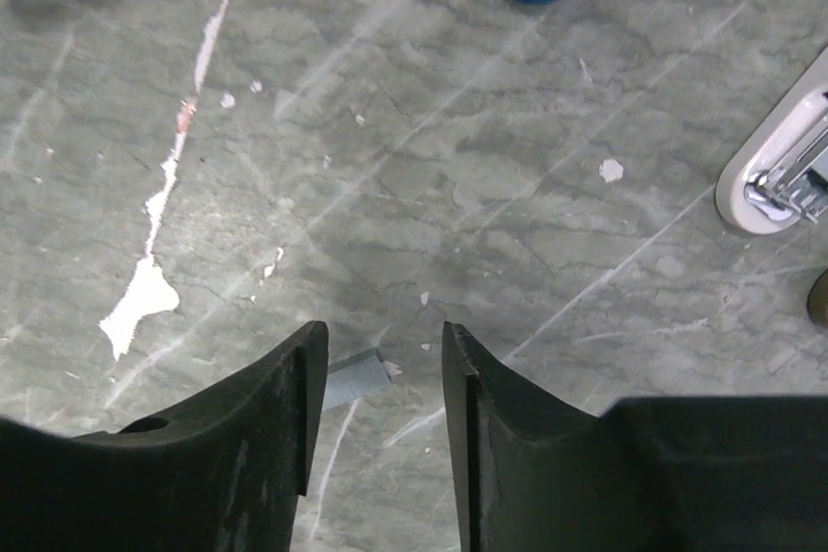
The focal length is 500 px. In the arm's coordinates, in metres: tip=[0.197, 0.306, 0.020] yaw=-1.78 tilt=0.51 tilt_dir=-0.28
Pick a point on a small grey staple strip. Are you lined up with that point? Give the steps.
Small grey staple strip: at (358, 376)
Where the gripper would land: (384, 315)
Error right in the image ≈ -0.008 m
Error up in the image ≈ -0.023 m
Image right, in the arm's axes = (cos(yaw), sin(yaw)) = (cos(-1.78), sin(-1.78)) = (-0.208, -0.978)
Image up, in the arm's axes = (-sin(yaw), cos(yaw)) = (0.978, -0.208)
Move = error right × image right + error up × image up = -0.008 × (-0.208, -0.978) + (-0.023) × (0.978, -0.208) = (-0.021, 0.013) m
Goal = tip + move = (0.197, 0.306) + (-0.021, 0.013) = (0.176, 0.319) m
Length of the move = √((-0.021)² + 0.013²) = 0.025 m
Lined up (within 0.02 m)? 0.025 ≥ 0.02, so no
